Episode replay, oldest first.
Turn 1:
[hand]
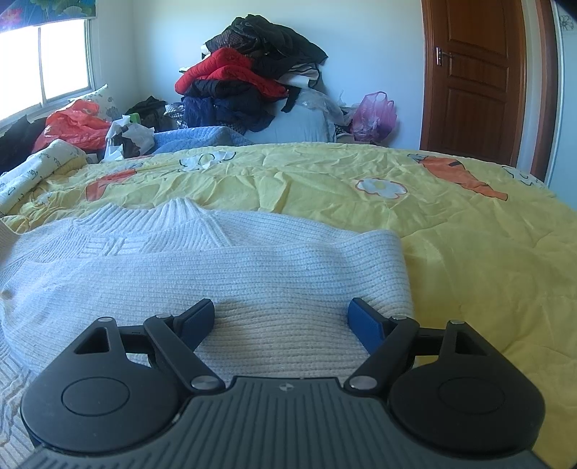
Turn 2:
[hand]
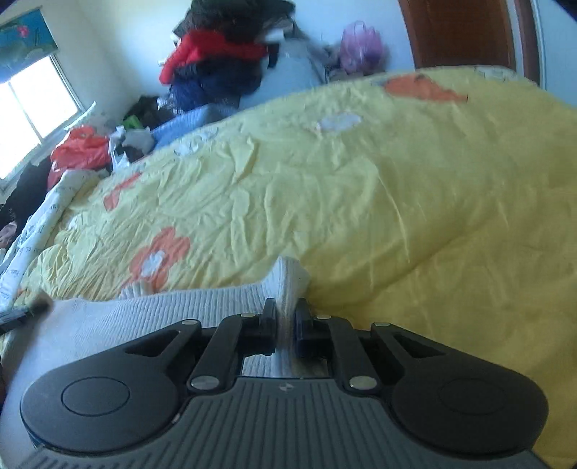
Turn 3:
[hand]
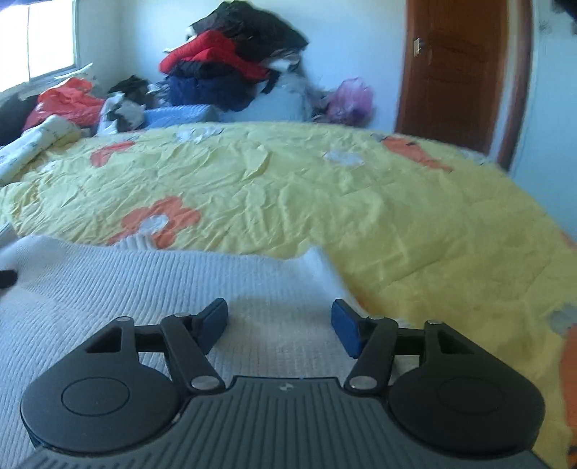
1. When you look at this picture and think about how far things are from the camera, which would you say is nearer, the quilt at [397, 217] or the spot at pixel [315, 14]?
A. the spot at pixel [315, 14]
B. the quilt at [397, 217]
B.
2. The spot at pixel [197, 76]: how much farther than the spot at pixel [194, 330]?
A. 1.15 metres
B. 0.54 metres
A.
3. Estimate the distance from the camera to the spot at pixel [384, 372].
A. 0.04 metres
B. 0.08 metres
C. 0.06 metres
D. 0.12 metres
C.
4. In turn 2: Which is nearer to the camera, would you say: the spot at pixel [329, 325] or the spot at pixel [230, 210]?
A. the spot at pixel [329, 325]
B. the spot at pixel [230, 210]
A.
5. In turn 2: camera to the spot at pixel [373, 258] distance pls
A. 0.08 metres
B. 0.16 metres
B.
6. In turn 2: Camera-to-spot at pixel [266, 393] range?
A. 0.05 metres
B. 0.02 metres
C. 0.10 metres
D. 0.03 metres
A.
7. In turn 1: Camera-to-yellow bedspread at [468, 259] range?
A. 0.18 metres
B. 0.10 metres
A.
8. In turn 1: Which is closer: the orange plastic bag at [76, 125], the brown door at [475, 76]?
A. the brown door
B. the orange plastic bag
B.
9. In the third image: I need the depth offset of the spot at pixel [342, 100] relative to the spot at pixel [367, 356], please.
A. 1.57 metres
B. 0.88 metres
A.
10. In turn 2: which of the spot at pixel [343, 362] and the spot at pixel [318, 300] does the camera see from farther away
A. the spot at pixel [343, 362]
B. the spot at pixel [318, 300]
B.
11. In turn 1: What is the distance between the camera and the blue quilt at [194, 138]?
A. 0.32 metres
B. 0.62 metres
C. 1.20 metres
B.
